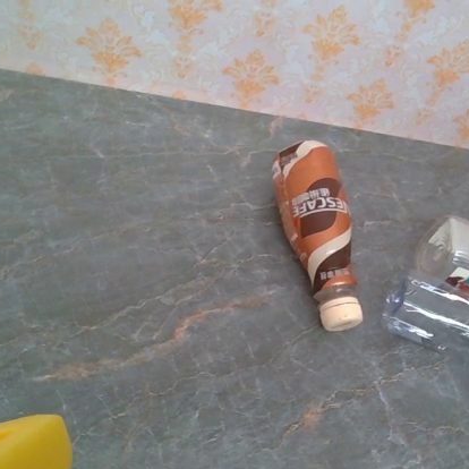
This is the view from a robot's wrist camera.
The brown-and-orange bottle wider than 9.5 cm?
No
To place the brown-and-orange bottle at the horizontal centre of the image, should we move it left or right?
Left
